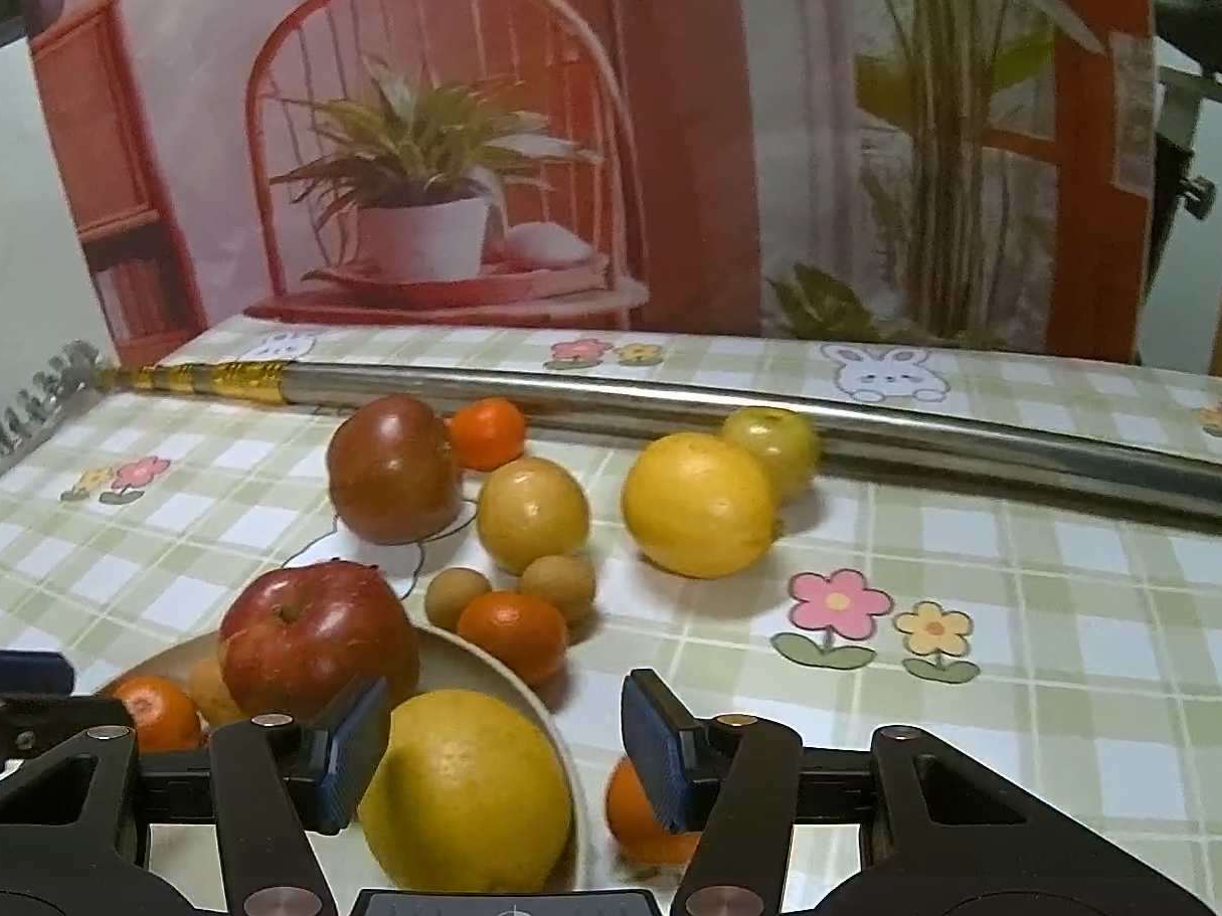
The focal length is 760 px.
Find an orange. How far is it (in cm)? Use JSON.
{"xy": [520, 630], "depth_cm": 24.7}
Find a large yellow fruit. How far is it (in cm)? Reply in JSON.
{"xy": [699, 499], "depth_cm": 26.6}
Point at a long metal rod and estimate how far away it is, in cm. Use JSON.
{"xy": [883, 444], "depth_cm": 31.7}
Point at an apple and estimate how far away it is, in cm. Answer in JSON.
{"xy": [308, 630], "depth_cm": 21.3}
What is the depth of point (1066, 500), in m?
0.28
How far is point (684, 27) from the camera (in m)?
0.53
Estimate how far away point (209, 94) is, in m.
0.69
